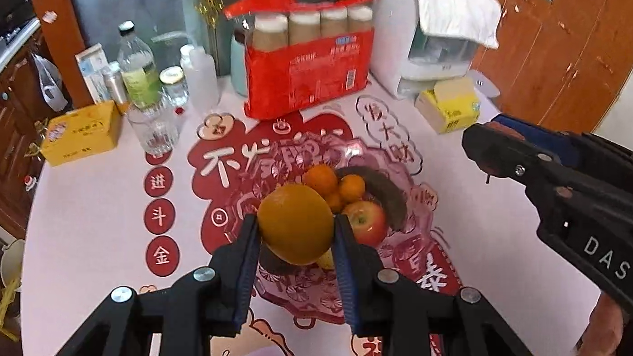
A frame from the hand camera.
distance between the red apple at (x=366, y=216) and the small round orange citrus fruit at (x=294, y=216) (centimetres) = 27
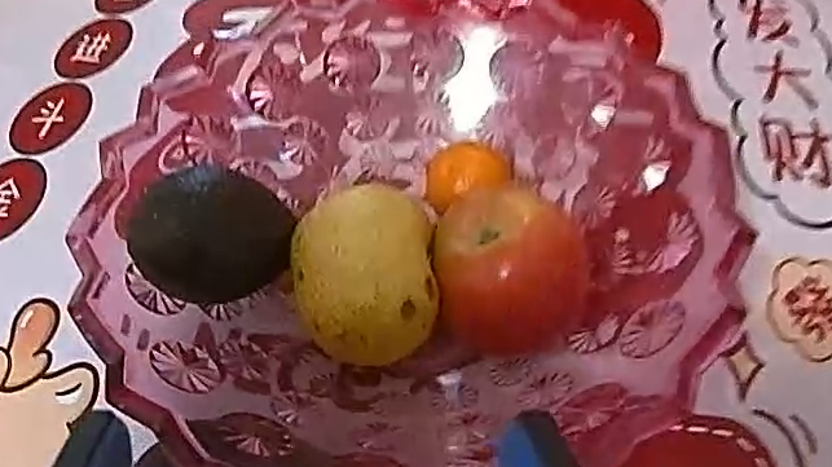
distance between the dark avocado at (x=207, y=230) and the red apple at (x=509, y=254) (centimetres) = 12
